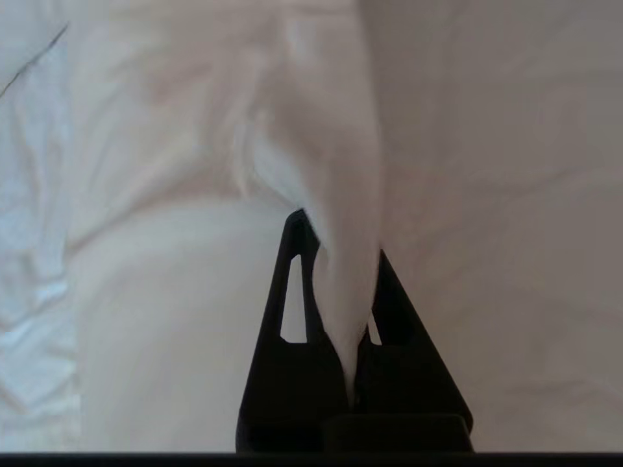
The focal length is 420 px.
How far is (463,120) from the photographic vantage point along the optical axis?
41.3 centimetres

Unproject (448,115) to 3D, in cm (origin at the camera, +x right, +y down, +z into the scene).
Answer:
(13.6, -11.7, 41.9)

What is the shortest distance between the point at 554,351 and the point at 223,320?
340 mm

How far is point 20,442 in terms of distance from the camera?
61.1 cm

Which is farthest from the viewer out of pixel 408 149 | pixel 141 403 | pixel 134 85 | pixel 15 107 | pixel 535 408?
pixel 15 107

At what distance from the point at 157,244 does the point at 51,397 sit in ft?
0.973

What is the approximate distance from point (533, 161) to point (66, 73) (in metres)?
0.753

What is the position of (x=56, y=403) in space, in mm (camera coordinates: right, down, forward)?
(-376, 250, 591)

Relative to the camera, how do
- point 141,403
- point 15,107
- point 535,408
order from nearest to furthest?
point 535,408 < point 141,403 < point 15,107

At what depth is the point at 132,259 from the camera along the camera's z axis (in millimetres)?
571

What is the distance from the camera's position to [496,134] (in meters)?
0.398

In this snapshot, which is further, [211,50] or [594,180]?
[211,50]

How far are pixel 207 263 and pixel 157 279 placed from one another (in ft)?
0.277

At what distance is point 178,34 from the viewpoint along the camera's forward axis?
23.81 inches

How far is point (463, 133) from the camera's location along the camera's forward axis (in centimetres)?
41.1

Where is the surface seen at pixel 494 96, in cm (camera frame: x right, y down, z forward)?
(17.5, -13.2, 40.5)

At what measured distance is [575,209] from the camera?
364 mm

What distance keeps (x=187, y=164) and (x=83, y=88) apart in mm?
306

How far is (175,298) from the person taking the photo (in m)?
0.527

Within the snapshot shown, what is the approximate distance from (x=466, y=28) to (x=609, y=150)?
0.591ft

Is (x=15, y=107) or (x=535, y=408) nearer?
(x=535, y=408)

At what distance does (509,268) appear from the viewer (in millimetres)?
377

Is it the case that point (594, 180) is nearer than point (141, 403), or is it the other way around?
point (594, 180)
